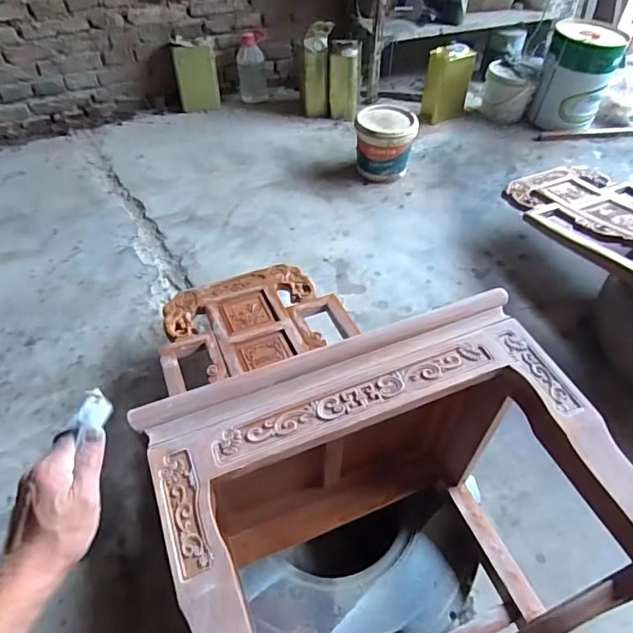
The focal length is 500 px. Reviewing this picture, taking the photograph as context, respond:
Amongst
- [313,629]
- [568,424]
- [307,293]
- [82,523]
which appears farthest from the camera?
[307,293]

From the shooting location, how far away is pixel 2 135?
1870 millimetres

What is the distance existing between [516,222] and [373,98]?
2.776 feet

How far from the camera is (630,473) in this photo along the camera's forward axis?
1.546ft

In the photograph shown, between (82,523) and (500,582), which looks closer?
(82,523)

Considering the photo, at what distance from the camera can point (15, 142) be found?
6.245ft

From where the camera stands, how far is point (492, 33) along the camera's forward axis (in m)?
1.980

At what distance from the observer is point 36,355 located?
4.048ft

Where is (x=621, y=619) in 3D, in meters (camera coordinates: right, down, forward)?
(0.526, 0.523, 0.862)

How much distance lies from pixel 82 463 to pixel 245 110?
1.826m

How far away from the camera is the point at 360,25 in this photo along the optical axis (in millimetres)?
1920

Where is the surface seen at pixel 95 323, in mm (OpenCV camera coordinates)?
(-570, 19, 1290)

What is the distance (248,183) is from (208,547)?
1404 millimetres

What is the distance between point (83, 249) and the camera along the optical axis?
146.1 centimetres

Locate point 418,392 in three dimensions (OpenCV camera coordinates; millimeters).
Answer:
(107, 79, 523)

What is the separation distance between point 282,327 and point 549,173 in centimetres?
98.4

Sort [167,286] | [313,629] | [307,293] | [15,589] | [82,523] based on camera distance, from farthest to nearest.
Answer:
[167,286], [307,293], [313,629], [82,523], [15,589]

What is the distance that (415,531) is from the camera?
830mm

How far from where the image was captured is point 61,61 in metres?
1.781

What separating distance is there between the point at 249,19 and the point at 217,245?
40.40 inches

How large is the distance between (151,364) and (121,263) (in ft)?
1.250

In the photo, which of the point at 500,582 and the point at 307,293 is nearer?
the point at 500,582

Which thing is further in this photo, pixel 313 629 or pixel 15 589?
pixel 313 629
